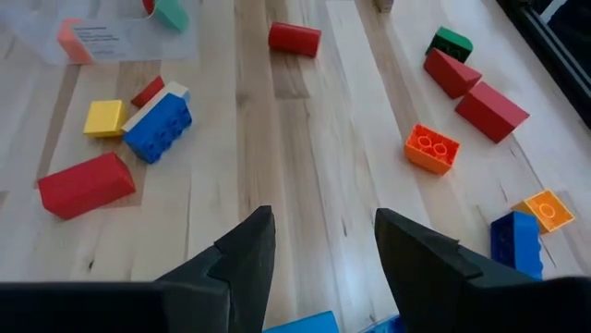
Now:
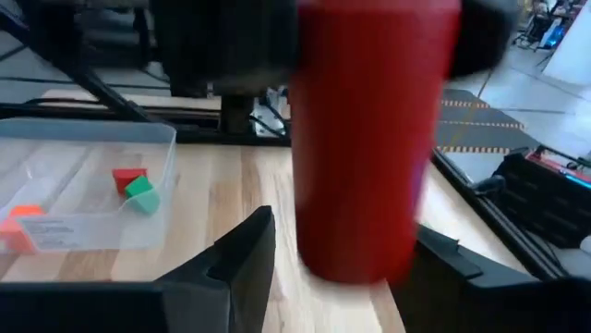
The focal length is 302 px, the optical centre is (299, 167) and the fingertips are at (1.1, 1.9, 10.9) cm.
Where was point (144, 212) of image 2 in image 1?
[176, 28]
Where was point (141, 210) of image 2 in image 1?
[173, 26]
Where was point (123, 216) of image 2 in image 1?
[158, 31]
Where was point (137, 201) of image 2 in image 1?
[164, 14]
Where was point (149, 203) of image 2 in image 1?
[177, 19]
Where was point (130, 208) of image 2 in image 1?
[162, 22]
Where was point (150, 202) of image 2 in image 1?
[178, 18]
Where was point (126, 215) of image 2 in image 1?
[160, 29]
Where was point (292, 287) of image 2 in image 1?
[316, 85]
